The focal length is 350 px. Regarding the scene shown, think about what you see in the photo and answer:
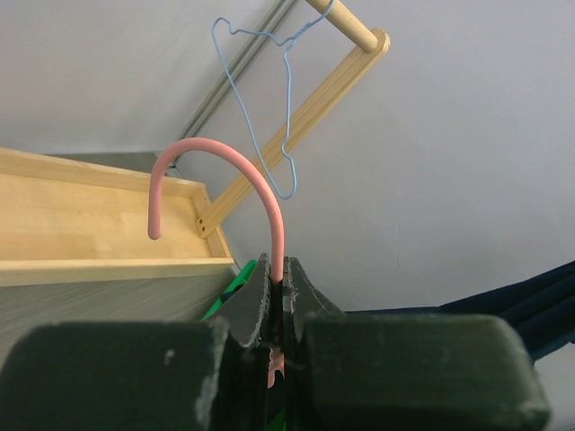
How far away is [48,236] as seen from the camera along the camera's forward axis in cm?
60.3

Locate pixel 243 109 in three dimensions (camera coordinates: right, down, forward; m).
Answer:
(-0.112, -0.265, 0.868)

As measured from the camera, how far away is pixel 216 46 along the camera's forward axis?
2.474 feet

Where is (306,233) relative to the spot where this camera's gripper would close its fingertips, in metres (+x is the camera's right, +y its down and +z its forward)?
(0.048, 0.019, 0.700)

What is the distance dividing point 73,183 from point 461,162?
2.488ft

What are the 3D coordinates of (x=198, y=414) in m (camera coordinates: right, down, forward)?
(-0.007, 0.016, 0.028)

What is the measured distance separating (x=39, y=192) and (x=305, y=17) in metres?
0.640

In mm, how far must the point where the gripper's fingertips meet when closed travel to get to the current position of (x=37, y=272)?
535

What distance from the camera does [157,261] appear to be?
668 mm

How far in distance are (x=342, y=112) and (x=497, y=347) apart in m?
0.770

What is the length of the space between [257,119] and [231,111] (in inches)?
3.26

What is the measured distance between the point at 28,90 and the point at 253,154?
466 millimetres

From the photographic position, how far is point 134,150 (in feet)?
2.921

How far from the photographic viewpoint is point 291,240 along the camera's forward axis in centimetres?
87.3

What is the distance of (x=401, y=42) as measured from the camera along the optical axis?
0.679 m

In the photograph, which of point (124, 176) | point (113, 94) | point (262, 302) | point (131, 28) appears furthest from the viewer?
point (124, 176)

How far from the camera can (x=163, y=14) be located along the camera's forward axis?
2.038ft

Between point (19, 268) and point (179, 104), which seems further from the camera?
point (179, 104)

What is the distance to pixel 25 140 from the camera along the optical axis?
2.180 feet

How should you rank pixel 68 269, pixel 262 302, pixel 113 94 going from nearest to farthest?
pixel 262 302
pixel 68 269
pixel 113 94

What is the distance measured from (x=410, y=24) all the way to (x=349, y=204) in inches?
14.61

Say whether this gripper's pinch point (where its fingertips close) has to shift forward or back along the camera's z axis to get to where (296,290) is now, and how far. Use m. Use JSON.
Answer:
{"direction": "back", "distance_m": 0.046}

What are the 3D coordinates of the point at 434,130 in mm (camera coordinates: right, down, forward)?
(281, -167, 676)

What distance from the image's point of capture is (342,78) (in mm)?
609

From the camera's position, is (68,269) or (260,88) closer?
(68,269)

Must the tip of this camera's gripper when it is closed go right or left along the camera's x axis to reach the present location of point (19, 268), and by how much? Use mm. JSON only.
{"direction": "left", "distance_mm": 383}

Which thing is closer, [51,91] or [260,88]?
[51,91]
